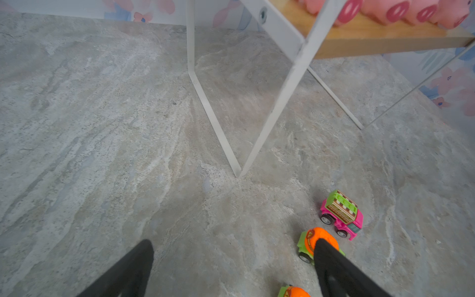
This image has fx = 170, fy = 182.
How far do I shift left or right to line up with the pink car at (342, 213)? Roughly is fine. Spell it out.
Right: one hundred twenty-nine millimetres
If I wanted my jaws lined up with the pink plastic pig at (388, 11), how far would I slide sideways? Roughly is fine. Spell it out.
Right: one hundred fifteen millimetres
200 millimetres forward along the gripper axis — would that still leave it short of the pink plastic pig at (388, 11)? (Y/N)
N
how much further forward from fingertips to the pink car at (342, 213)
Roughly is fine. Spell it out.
Eighty-one millimetres
